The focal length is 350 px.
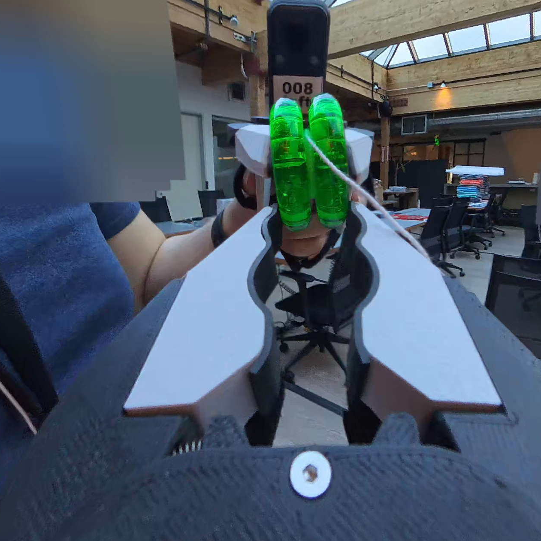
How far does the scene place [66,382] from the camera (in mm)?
276

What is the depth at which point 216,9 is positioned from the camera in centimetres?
446.9

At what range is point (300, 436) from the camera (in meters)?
1.84

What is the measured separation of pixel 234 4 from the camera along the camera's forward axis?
4658 mm

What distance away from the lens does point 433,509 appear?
0.156 ft

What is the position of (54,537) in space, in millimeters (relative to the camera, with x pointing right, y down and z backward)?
(-27, 34, -54)

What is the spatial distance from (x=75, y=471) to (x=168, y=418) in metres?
0.01

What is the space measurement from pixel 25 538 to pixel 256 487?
32mm

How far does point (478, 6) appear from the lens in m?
2.96

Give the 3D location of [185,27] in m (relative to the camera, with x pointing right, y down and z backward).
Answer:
(-1.027, -3.105, -4.250)

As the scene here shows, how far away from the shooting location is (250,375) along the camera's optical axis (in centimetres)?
7.3

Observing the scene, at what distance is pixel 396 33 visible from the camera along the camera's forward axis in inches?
140.26

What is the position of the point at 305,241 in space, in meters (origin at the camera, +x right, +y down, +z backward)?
(0.029, -0.023, -0.255)

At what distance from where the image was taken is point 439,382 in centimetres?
6.5
